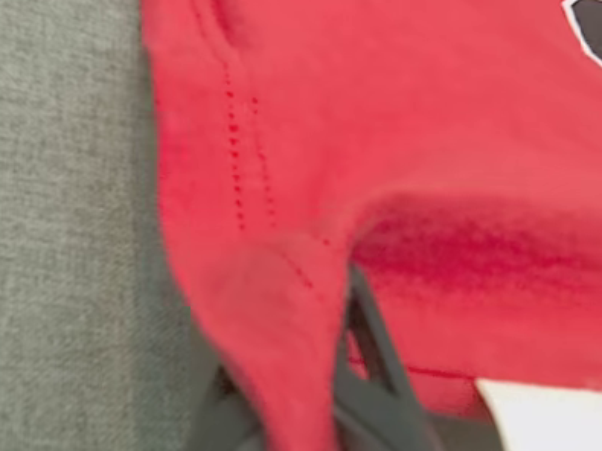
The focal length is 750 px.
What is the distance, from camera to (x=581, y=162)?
18.7 centimetres

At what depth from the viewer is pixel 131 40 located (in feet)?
0.507

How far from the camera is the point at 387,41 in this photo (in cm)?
18.5

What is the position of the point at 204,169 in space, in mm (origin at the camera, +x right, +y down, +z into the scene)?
(-17, -10, 134)

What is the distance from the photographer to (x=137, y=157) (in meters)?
0.141

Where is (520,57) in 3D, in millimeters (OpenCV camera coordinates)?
(61, -47, 210)

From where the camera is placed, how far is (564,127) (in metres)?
0.197

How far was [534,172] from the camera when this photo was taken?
16.5 centimetres

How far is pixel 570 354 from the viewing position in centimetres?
14.0

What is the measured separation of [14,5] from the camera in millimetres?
147

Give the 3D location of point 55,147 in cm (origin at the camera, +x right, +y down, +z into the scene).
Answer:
(-4.5, -1.4, 13.4)

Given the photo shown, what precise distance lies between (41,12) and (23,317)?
66mm

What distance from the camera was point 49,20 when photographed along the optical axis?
0.148 m
